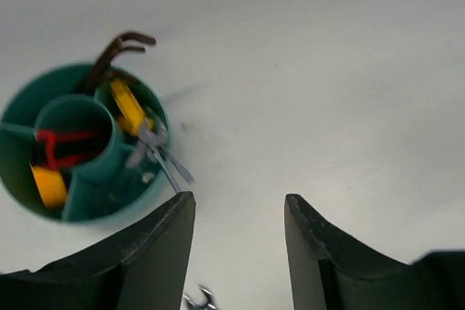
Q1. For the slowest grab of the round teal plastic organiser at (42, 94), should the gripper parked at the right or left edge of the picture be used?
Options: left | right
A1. right

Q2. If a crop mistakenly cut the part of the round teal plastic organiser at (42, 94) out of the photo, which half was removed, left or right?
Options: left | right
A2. left

